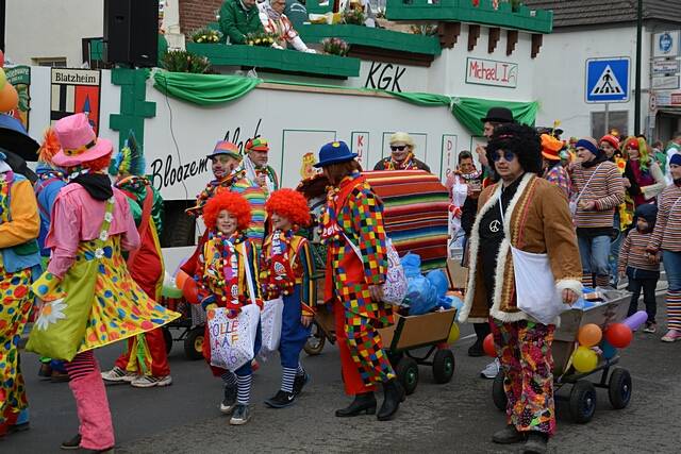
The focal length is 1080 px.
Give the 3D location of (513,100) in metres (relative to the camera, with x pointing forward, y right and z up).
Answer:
(20.02, 3.22, 2.35)

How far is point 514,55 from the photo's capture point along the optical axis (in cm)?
1998

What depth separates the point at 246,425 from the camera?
7051mm

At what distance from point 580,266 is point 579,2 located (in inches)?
1168

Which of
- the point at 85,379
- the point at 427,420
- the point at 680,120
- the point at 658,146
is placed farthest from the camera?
the point at 680,120

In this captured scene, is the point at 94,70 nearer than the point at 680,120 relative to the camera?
Yes

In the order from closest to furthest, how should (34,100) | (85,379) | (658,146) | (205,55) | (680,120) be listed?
(85,379)
(34,100)
(205,55)
(658,146)
(680,120)

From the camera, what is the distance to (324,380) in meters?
8.50

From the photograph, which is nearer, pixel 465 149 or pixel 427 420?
pixel 427 420

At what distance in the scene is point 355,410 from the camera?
725 cm

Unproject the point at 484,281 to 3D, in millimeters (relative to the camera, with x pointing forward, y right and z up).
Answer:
(6770, 907, -341)

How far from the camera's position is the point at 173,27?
19984mm

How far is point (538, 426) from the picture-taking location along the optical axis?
20.7 ft

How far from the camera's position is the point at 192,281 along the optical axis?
7.59m

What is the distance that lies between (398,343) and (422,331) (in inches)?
12.3

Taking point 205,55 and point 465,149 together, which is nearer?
point 205,55

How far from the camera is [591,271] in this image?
10688mm

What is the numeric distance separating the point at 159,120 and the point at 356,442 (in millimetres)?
7263

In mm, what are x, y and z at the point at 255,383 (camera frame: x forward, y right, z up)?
(8375, -658, -1217)

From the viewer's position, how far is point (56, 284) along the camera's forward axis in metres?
6.09

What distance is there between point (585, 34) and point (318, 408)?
1130 inches

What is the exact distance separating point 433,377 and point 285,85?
23.5 feet

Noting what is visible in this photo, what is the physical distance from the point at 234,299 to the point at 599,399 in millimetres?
2800
